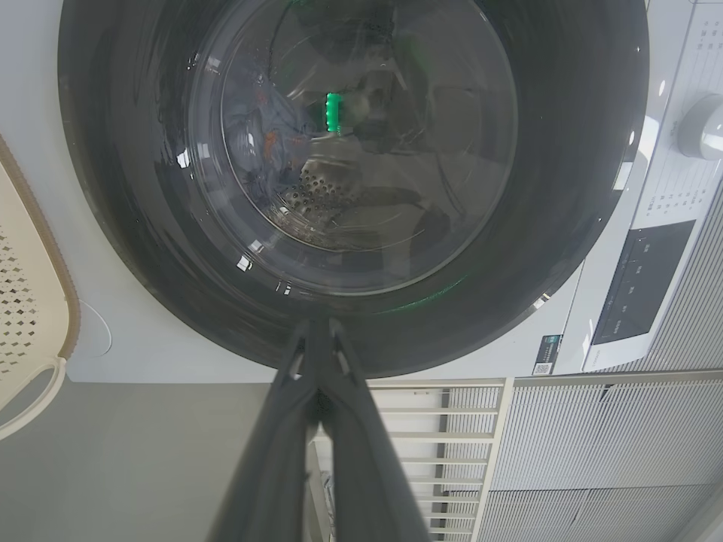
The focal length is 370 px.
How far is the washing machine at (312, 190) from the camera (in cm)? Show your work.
Actual size ≈ 63.6 cm
Edge pixels: (83, 190), (713, 190)
Size in the image = 713 - 83 = 630 px
Depth = focal length · actual size / size in the image = 370 · 63.6 / 630 = 37.4 cm
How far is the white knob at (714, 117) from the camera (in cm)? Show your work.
Actual size ≈ 5.8 cm
Edge pixels: (706, 159), (720, 94)
Size in the image = √((720 - 706)² + (159 - 94)²) = 66 px
Depth = focal length · actual size / size in the image = 370 · 5.8 / 66 = 32.5 cm
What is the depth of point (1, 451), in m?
0.451
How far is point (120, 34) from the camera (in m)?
0.281
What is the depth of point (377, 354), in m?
0.418
